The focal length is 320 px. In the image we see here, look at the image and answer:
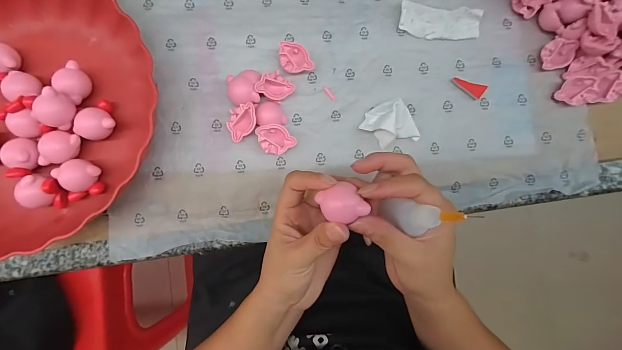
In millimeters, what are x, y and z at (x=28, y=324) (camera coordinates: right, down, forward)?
(-429, 226, 484)

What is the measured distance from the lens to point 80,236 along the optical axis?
0.298 m

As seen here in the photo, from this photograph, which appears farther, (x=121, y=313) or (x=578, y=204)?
(x=578, y=204)

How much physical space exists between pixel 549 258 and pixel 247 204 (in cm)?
147.2

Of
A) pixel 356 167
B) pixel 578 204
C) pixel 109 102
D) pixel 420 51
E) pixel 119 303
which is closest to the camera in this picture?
pixel 356 167

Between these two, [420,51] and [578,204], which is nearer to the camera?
[420,51]

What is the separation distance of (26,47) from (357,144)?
1.109ft

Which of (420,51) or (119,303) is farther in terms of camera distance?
(119,303)

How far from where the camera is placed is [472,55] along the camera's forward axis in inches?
12.69

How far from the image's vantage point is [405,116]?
0.308 metres

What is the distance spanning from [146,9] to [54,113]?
13.0 centimetres

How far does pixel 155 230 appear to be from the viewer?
11.56 inches

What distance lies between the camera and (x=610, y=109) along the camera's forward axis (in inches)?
13.73

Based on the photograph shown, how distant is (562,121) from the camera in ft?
1.061

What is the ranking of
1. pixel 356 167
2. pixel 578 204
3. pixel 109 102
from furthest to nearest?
pixel 578 204 → pixel 109 102 → pixel 356 167

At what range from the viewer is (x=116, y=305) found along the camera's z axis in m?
0.579

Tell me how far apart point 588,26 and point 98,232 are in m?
0.509

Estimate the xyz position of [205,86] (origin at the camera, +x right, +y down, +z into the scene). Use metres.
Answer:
(-0.103, -0.087, 0.304)

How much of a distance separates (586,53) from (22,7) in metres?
0.542

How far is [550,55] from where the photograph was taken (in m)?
0.315

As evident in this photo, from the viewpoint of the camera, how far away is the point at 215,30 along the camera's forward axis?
0.311 metres

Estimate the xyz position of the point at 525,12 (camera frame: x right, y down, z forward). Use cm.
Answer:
(22.1, -16.8, 32.0)

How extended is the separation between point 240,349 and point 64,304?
42.6 centimetres
